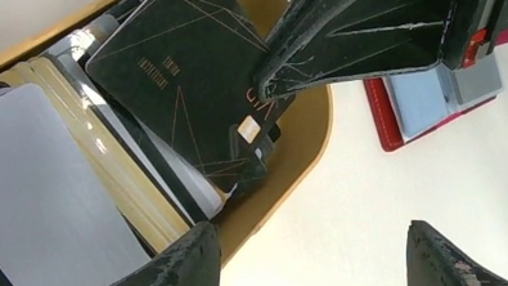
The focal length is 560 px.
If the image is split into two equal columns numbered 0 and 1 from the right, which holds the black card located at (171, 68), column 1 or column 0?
Column 1

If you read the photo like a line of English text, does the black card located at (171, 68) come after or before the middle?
Before

